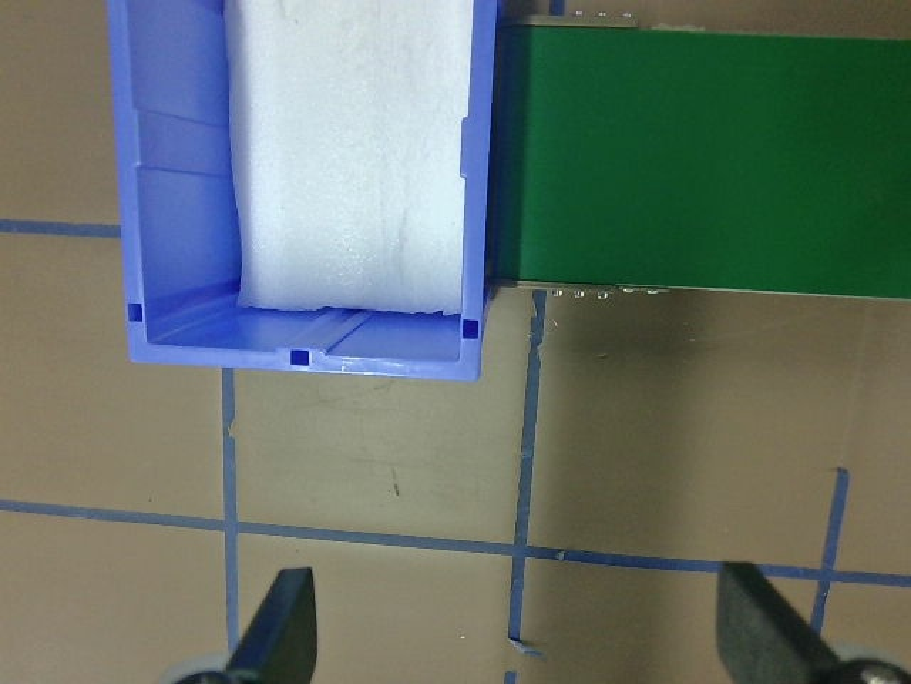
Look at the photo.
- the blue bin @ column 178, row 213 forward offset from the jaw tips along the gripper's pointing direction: 0.252 m
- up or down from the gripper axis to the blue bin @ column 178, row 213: up
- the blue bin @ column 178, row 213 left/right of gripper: left
